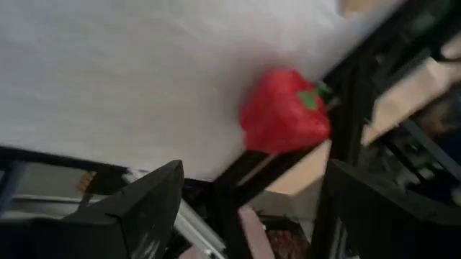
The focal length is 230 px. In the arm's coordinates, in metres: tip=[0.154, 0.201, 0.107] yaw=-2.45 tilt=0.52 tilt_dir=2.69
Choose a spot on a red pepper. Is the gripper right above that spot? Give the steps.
Red pepper: at (284, 117)
Going straight down, the gripper lands at: (214, 49)
Offset right in the image ≈ 0.045 m
Offset up in the image ≈ -0.038 m
Image right, in the arm's axes = (cos(yaw), sin(yaw)) = (cos(-2.45), sin(-2.45)) = (-0.770, -0.638)
Image up, in the arm's axes = (-sin(yaw), cos(yaw)) = (0.638, -0.770)
Move = offset right × image right + offset up × image up = 0.045 × (-0.770, -0.638) + (-0.038) × (0.638, -0.770) = (-0.059, 0.001) m
New position = tip + move = (0.154, 0.201) + (-0.059, 0.001) = (0.095, 0.202) m
Length of the move = √((-0.059)² + 0.001²) = 0.059 m
Lined up (within 0.02 m)? 0.059 ≥ 0.02, so no
